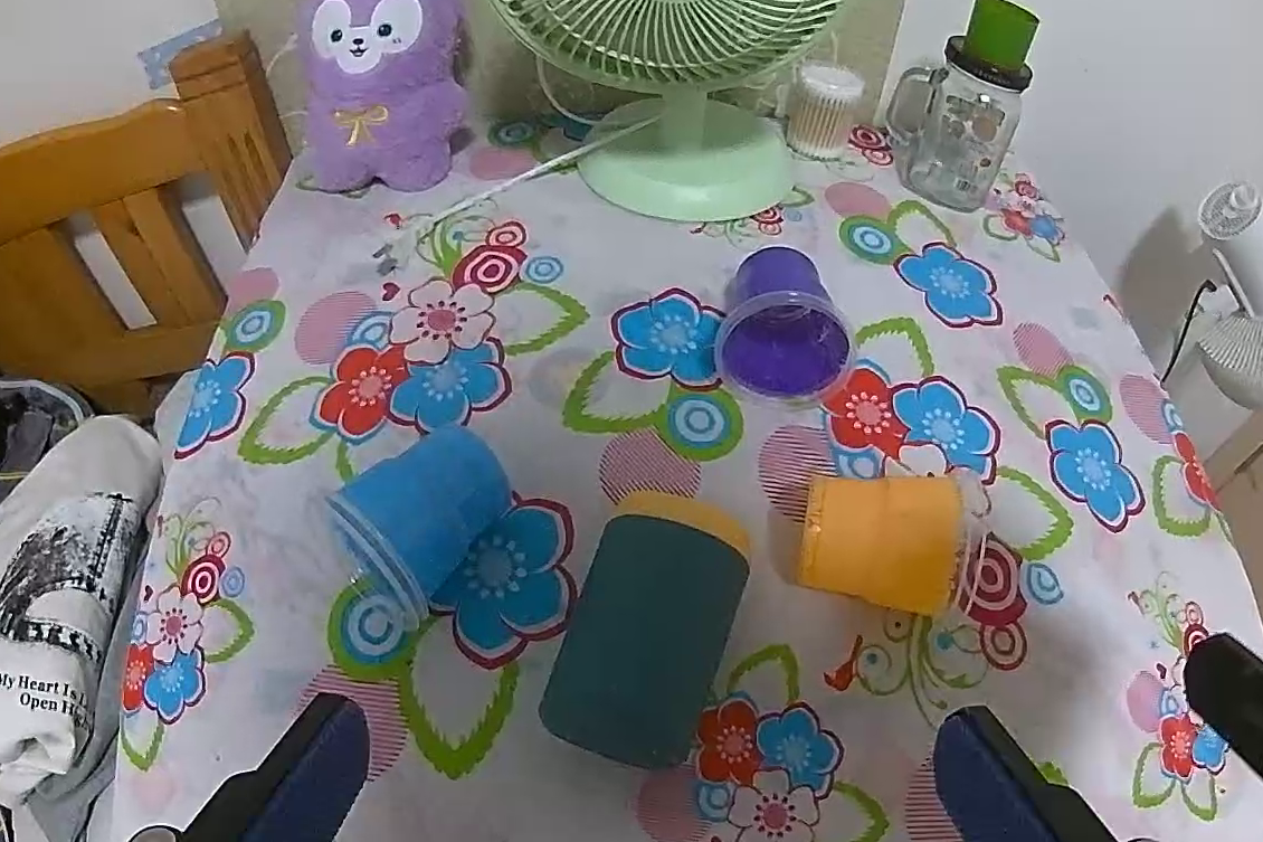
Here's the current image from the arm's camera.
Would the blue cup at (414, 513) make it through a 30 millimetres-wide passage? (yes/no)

no

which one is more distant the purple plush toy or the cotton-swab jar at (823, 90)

the cotton-swab jar

